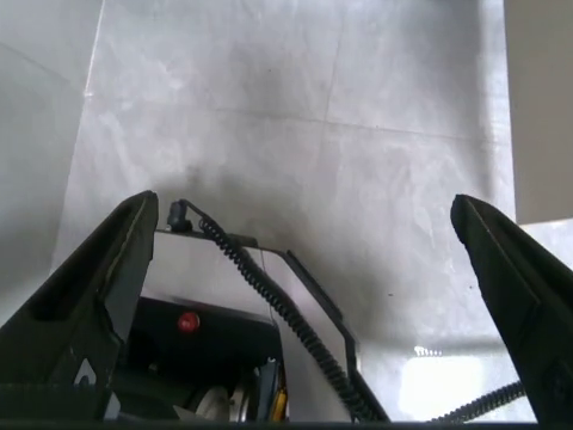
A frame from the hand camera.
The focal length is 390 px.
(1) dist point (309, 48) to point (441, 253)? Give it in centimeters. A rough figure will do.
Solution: 50
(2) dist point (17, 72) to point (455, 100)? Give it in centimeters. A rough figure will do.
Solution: 86
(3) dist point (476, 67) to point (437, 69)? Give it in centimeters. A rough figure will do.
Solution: 7
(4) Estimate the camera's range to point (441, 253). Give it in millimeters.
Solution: 768
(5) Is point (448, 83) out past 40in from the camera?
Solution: No
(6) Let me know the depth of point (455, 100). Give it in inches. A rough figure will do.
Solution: 31
